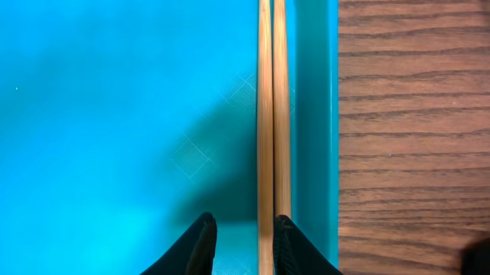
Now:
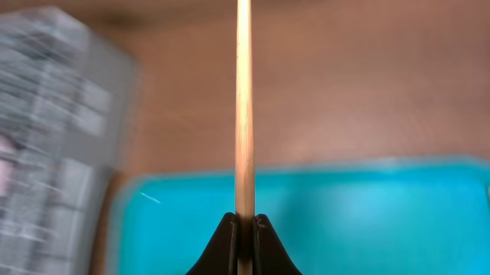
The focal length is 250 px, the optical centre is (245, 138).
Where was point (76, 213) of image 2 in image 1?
out of view
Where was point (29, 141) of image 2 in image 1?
out of view
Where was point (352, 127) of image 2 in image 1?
out of view
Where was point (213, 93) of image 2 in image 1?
out of view
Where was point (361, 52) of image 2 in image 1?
out of view
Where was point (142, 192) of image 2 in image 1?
out of view
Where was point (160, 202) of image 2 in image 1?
out of view
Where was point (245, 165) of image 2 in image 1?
moved
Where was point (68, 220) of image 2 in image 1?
out of view
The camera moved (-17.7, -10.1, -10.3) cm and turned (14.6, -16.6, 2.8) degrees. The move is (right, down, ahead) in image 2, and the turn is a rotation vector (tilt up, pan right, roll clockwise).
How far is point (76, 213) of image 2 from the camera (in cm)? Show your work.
Same point in image 1: out of view, so can't triangulate
Estimated depth ≈ 27.9 cm
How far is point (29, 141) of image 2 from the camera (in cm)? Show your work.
Same point in image 1: out of view, so can't triangulate
Estimated depth ≈ 35.4 cm
